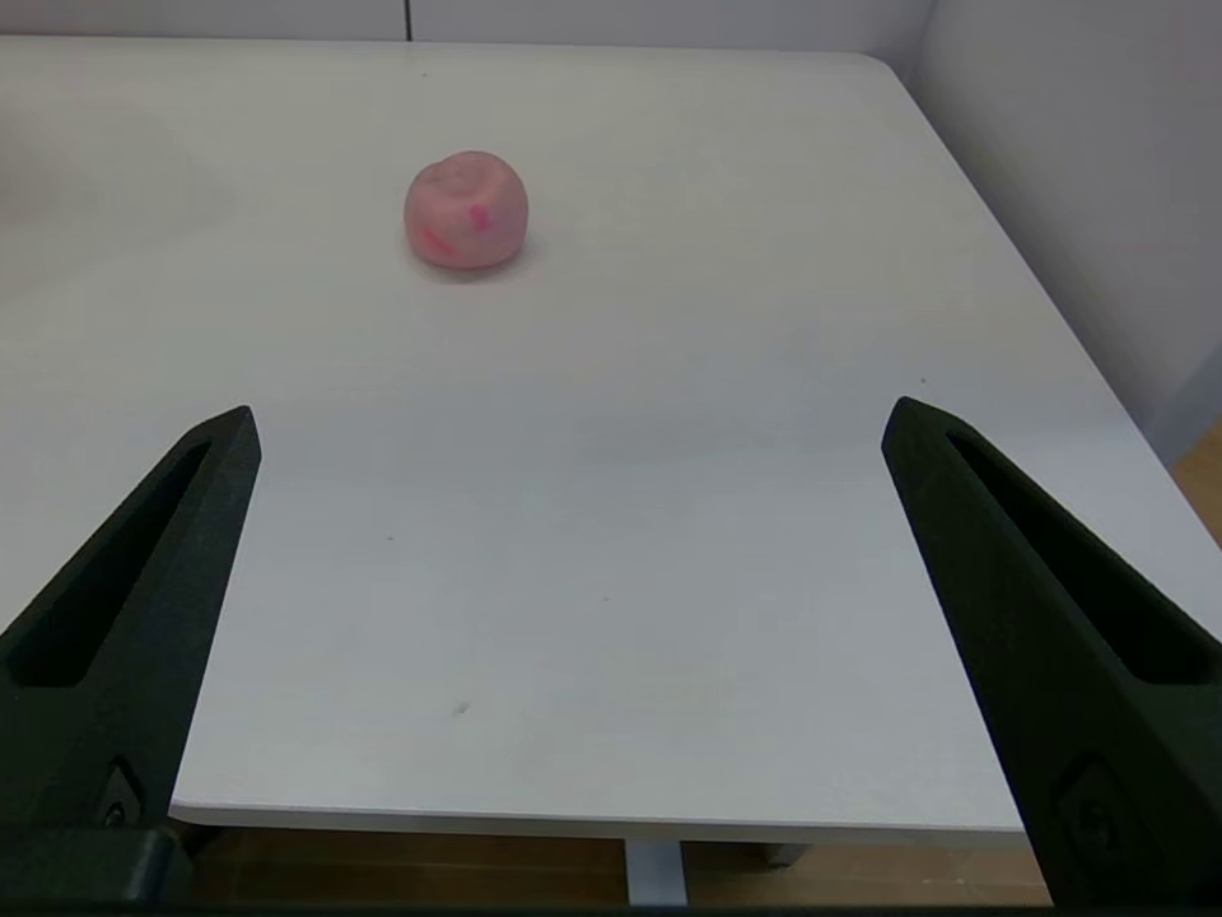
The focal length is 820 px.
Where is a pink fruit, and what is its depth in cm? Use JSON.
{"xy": [467, 195], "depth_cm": 39.0}
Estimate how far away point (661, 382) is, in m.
0.348
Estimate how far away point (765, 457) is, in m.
0.318
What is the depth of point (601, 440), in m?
0.325
